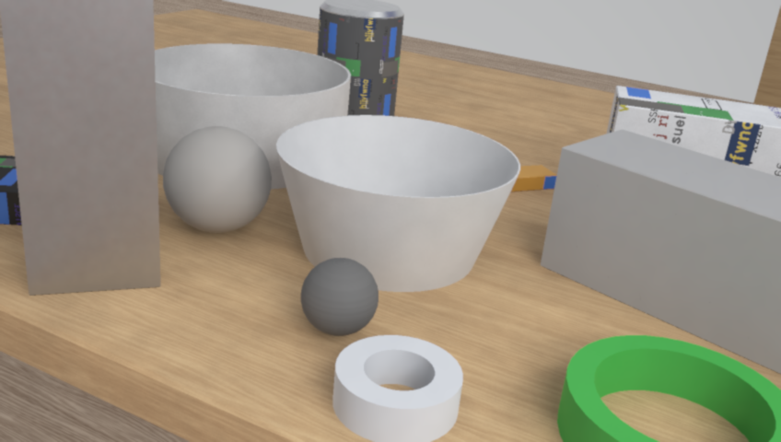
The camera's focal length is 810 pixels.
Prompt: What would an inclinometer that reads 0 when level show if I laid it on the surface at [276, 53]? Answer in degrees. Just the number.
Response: 89

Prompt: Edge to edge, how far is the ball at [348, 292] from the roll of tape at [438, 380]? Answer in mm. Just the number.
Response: 19

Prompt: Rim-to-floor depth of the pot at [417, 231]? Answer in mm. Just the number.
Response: 64

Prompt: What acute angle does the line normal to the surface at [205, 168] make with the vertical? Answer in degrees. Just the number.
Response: 60

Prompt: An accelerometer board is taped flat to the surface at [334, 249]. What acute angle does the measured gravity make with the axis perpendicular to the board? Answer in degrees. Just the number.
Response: 73

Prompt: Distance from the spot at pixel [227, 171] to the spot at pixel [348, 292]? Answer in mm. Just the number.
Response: 129

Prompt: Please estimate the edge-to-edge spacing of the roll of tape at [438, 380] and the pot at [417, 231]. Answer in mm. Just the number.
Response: 69

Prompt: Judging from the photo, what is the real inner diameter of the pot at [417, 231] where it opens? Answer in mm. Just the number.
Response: 144

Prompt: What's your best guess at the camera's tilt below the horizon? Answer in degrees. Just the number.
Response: 24

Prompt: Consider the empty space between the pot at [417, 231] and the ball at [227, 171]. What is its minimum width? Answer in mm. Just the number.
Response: 13

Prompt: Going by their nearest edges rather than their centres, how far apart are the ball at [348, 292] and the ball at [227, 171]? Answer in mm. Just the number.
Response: 88

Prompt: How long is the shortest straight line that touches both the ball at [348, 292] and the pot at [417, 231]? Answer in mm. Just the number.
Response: 22

